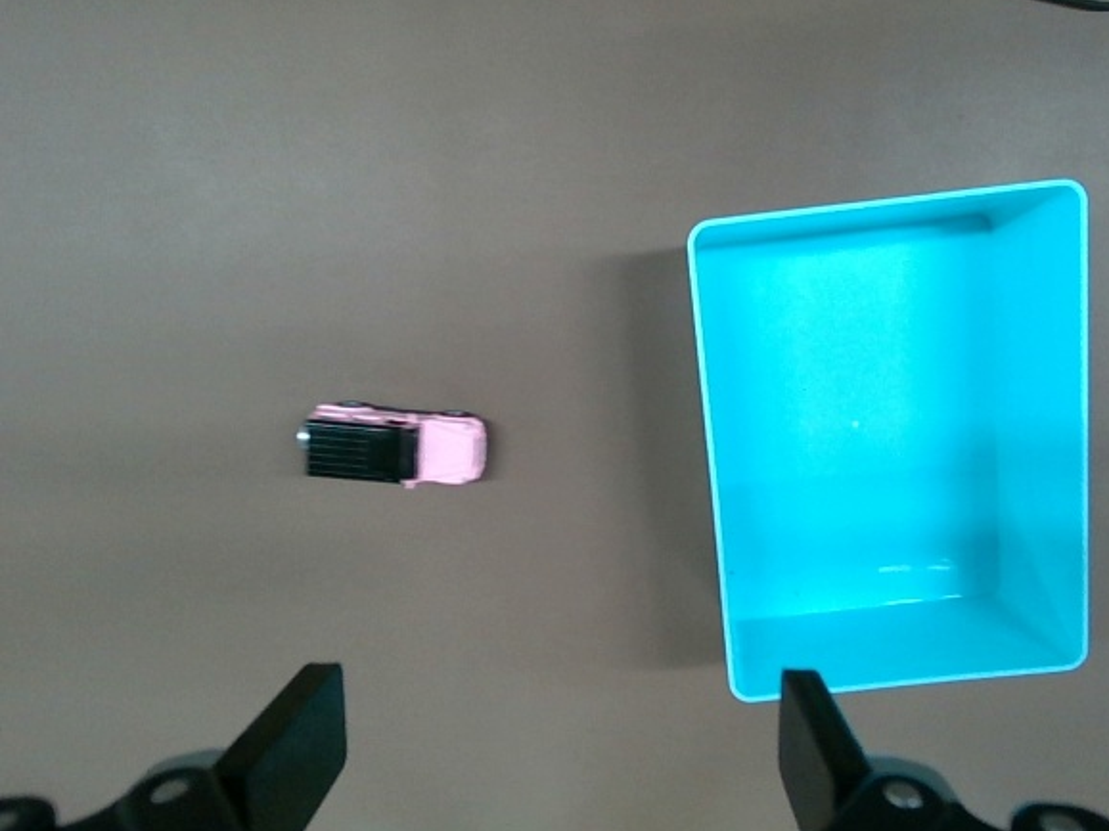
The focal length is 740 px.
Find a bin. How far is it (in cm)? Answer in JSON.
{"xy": [882, 209], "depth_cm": 44.4}
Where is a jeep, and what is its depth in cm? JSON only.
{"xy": [399, 449], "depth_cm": 54.7}
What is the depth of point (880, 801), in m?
0.10
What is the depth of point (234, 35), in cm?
52.4
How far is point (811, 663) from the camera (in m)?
0.52
